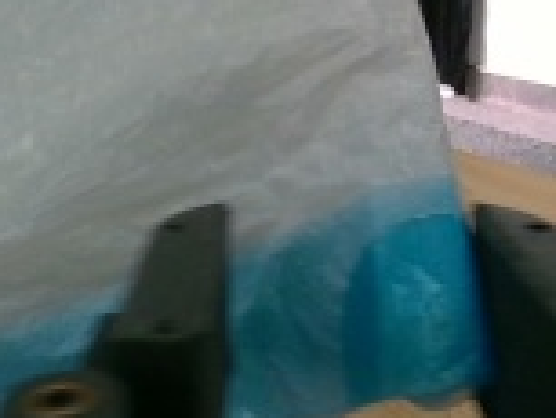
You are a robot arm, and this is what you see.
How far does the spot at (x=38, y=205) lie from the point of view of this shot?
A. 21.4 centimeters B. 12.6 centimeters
B
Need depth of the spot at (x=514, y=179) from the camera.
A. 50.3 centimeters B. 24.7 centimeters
A
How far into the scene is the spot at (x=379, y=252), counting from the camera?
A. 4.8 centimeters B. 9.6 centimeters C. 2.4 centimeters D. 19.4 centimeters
B
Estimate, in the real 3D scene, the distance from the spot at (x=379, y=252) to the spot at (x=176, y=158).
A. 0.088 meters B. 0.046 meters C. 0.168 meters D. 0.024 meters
B
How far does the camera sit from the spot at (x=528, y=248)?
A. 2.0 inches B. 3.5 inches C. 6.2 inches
B
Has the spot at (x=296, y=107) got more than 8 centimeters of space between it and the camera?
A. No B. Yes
B
